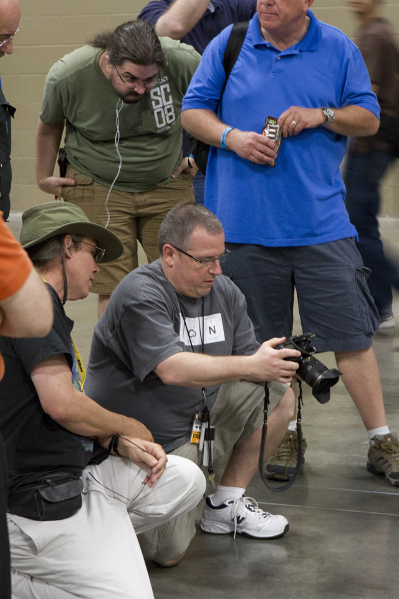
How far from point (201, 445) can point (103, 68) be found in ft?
7.23

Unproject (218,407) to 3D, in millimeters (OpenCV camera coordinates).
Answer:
(55, 315, 4316)

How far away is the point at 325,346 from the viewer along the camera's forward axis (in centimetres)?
483

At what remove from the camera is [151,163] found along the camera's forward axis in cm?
637

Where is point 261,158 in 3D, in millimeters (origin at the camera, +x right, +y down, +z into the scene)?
(194, -441, 4625)

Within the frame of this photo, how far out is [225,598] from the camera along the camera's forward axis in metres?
3.65

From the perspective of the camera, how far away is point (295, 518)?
445cm

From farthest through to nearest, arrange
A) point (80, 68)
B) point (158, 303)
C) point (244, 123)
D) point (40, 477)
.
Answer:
point (80, 68) → point (244, 123) → point (158, 303) → point (40, 477)

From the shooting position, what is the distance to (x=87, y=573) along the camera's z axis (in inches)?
128

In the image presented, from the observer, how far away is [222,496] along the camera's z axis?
4375 mm

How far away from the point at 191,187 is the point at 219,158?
193 centimetres

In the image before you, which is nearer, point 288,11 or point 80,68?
point 288,11

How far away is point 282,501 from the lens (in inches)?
184

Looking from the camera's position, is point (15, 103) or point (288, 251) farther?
point (15, 103)

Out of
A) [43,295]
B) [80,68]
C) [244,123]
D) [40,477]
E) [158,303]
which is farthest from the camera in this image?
[80,68]

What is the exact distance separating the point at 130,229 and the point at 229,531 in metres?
2.38

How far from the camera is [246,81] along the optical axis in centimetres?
471

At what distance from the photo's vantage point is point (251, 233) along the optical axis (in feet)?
15.8

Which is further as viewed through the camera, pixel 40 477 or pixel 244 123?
pixel 244 123

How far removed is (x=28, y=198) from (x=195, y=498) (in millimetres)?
9827

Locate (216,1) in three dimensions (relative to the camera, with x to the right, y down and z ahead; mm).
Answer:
(81, -1415, 7047)

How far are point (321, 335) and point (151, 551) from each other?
47.6 inches

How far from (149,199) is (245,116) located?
1714mm
